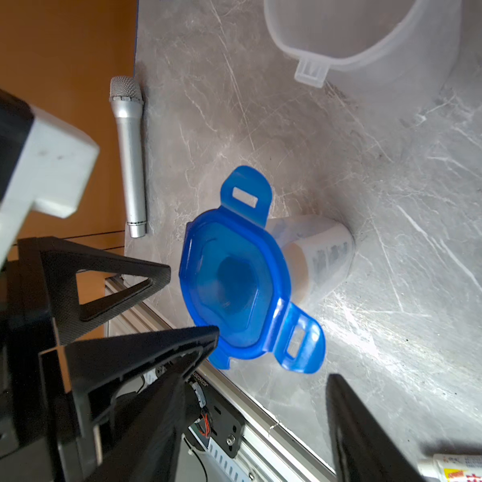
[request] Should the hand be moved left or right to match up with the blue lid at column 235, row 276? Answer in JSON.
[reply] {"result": "left"}
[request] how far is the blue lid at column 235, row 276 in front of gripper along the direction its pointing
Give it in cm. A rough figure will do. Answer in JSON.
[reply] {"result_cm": 7}
